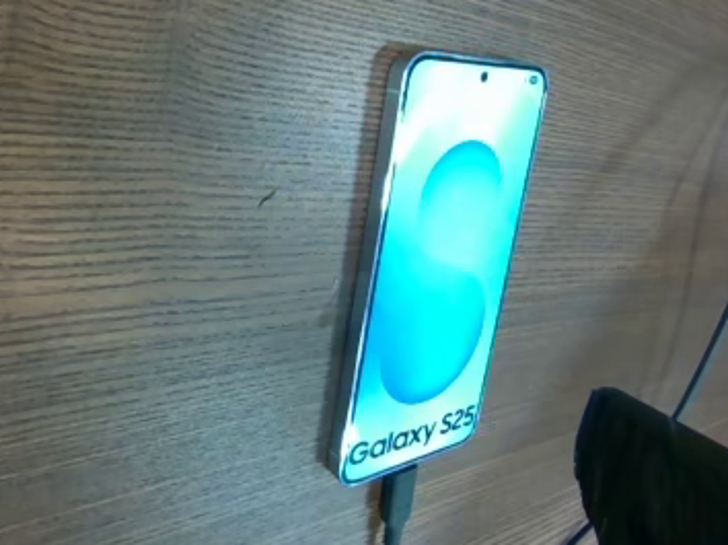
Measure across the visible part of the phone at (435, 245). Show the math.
Physical span ~ 14.4 cm
Endpoints: (391, 469), (473, 57)
Span in the image = sqrt((473 - 391)**2 + (469 - 57)**2) = 420 px
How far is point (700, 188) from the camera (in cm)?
35.0
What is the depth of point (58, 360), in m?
0.158
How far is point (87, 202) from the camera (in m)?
0.153
